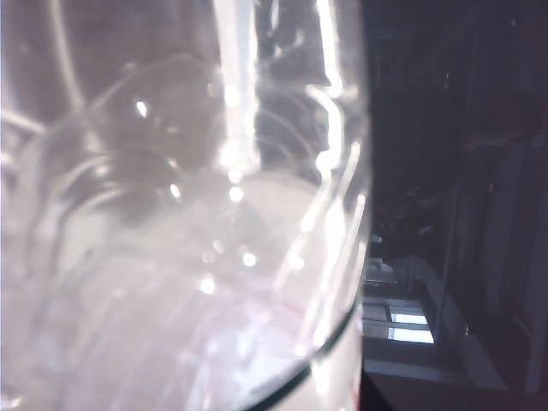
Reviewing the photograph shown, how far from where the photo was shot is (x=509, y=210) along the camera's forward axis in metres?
0.410

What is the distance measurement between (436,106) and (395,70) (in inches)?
2.25

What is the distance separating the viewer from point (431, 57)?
0.403 m

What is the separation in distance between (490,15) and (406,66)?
3.56 inches

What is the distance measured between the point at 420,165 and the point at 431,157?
1.3 centimetres

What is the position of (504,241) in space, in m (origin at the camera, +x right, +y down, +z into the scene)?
(0.239, 0.039, 0.414)

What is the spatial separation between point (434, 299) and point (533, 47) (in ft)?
0.909

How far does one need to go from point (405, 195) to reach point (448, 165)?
0.174 ft

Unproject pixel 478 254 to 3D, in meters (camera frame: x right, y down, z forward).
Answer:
(0.215, 0.054, 0.421)

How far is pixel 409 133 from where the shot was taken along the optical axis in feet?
1.368

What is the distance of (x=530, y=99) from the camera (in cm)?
39.3

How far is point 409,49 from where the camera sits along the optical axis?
0.404 meters

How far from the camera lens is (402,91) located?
0.413 m

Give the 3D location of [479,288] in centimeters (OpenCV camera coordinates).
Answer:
(21.7, 9.2, 42.5)

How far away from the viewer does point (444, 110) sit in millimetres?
408

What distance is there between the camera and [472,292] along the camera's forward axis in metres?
0.427

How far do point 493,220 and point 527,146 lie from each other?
0.082 meters

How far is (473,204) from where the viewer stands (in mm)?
416
